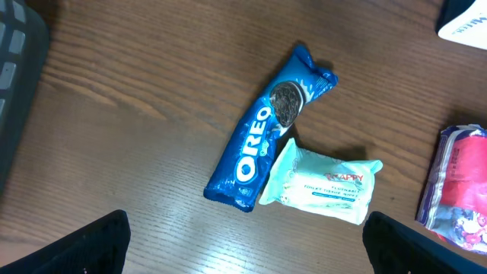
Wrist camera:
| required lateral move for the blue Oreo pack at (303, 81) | right |
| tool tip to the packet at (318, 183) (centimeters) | 18 |
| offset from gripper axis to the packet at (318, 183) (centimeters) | right: 8, down: 9 |
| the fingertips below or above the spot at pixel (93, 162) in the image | below |
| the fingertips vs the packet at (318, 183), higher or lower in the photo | lower |
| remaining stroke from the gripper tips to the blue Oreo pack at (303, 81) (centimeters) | 19 |
